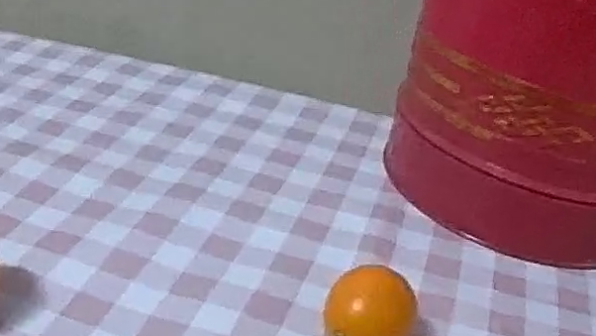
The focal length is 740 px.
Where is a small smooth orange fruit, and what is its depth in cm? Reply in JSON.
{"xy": [371, 310], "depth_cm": 24.1}
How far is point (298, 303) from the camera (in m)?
0.275
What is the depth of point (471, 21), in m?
0.307
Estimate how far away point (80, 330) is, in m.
0.245
